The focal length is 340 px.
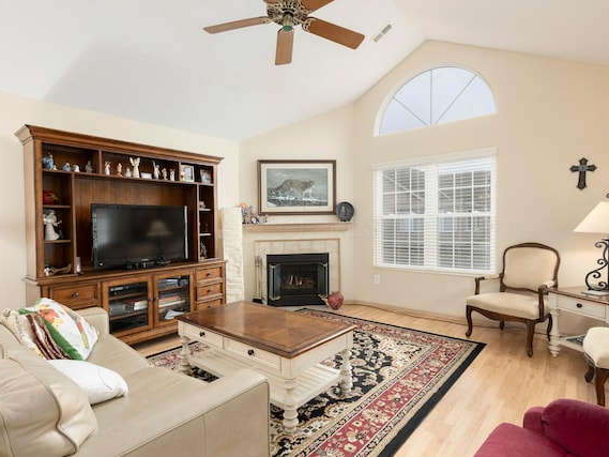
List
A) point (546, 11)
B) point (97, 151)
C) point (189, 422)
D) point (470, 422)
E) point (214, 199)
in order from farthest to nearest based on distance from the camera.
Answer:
1. point (214, 199)
2. point (97, 151)
3. point (546, 11)
4. point (470, 422)
5. point (189, 422)

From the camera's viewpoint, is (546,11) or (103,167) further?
(103,167)

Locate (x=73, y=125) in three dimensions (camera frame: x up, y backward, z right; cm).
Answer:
(102, -337, -229)

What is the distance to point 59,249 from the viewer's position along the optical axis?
330 cm

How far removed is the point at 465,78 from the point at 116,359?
461 cm

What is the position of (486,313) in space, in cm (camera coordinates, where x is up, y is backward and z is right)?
(-86, -338, 185)

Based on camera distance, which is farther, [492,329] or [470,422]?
[492,329]

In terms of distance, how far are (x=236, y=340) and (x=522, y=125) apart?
3711mm

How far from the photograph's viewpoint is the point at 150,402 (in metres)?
1.54

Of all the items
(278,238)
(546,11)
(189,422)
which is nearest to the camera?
(189,422)

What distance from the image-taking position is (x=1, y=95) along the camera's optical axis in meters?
2.97

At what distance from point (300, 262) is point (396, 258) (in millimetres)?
1405

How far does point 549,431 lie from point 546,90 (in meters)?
3.56

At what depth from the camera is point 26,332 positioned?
1773 mm

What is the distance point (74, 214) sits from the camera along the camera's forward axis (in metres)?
3.09

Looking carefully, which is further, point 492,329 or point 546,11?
point 492,329

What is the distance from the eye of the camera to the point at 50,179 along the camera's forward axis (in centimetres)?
325

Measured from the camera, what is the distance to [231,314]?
2771 millimetres

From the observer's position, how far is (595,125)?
3268mm

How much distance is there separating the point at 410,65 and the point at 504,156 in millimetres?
1792

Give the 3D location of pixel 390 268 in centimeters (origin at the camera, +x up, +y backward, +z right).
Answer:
(-57, -479, 122)

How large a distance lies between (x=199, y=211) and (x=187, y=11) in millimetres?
2204

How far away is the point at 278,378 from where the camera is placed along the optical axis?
2.34 m
